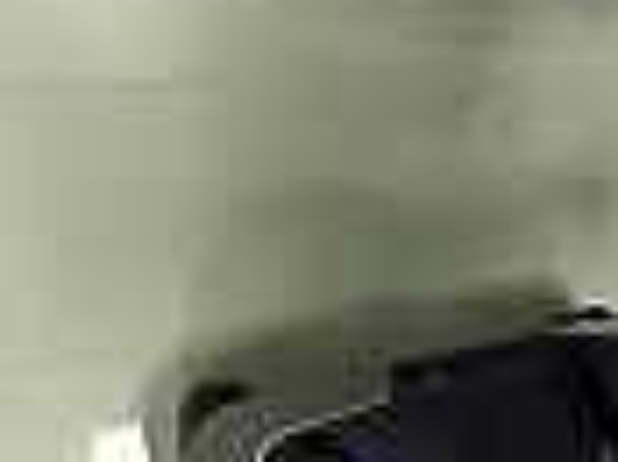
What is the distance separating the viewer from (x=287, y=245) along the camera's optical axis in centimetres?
87.2

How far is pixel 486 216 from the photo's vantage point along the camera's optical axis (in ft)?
3.30

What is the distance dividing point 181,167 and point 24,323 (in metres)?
0.26

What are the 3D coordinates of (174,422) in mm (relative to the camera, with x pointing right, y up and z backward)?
(-159, -230, -790)

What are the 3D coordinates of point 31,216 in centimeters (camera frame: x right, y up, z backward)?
(-31.5, 1.6, -77.3)

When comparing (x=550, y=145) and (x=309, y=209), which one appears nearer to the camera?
(x=309, y=209)

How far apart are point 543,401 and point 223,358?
0.39 meters

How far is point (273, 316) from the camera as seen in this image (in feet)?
2.79

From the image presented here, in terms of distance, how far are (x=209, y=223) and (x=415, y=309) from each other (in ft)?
1.05

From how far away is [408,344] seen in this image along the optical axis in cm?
91.5

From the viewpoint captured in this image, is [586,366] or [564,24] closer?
[586,366]

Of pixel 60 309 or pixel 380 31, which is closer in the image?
pixel 60 309

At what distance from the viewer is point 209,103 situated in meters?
0.86

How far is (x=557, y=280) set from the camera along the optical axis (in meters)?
1.04

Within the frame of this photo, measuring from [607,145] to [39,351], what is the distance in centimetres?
97.3

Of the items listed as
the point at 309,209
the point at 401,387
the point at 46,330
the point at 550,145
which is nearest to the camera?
the point at 401,387

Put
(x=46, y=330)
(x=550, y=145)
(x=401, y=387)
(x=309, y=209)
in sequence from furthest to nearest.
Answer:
(x=550, y=145), (x=309, y=209), (x=46, y=330), (x=401, y=387)

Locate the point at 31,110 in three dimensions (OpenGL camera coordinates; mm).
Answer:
(-322, 142, -788)

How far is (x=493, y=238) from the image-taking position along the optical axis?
1005 mm

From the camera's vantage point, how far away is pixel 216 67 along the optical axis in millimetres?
875

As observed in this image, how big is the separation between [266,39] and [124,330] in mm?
434

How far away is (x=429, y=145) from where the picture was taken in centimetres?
98.3

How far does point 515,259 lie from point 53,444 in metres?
0.70
